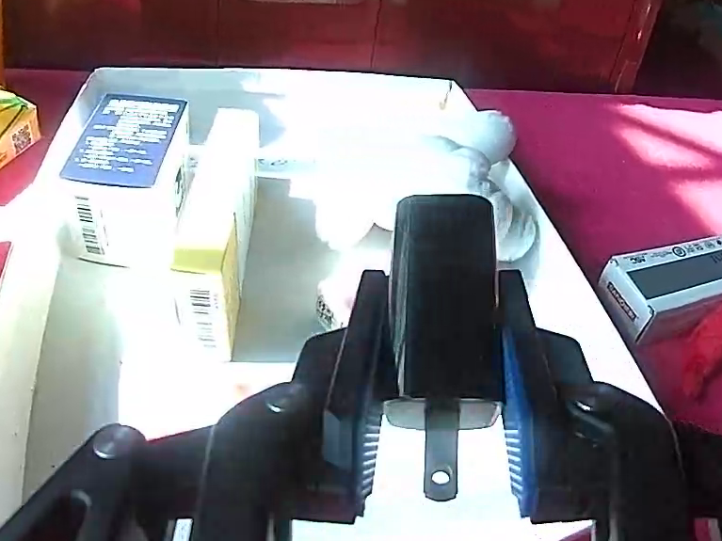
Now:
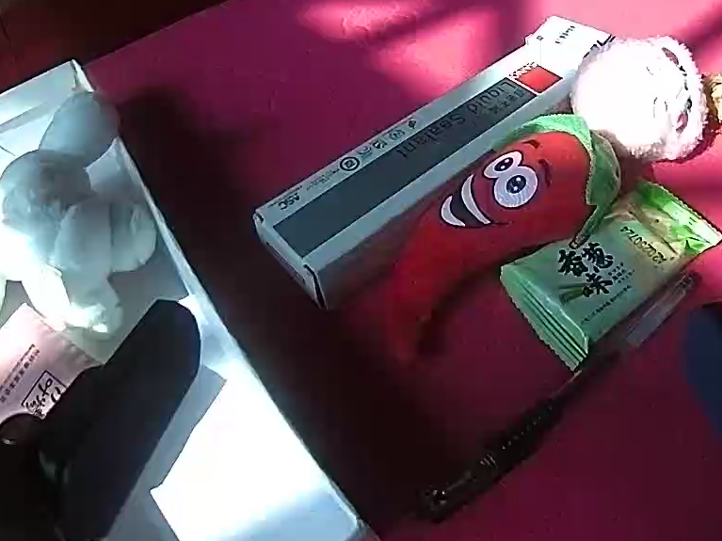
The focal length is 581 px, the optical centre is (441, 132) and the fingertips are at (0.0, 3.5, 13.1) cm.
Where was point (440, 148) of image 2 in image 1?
out of view
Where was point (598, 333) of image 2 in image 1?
out of view
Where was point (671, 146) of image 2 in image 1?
out of view
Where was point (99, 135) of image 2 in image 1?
[502, 150]
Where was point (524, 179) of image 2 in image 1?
out of view
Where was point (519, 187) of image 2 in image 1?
out of view
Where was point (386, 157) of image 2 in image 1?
[703, 257]
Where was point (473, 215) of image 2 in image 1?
out of view
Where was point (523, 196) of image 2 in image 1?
out of view
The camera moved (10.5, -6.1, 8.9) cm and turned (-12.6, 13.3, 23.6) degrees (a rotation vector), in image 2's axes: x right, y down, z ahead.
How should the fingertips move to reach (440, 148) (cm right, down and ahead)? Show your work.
In image 1: out of view, so can't triangulate
Estimated depth: about 25.8 cm
Right of the camera = (x - centre x) * depth / focal length = (440 - 441) * 25.8 / 581 = 0.0 cm
Down from the camera = (y - centre y) * depth / focal length = (148 - 132) * 25.8 / 581 = 0.7 cm
Offset = (right, down, depth) - fingertips = (0.0, 0.7, 25.8) - (0.0, 3.5, 13.1) = (0.0, -2.8, 12.7) cm
Would the fingertips close on that exact spot? no
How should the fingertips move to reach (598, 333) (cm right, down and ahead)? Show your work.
In image 1: out of view, so can't triangulate
Estimated depth: about 20.8 cm
Right of the camera: about 6.0 cm
Down from the camera: about 7.7 cm
Offset = (right, down, depth) - fingertips = (6.0, 7.7, 20.8) - (0.0, 3.5, 13.1) = (6.0, 4.2, 7.7) cm
Would the fingertips close on that exact spot? no
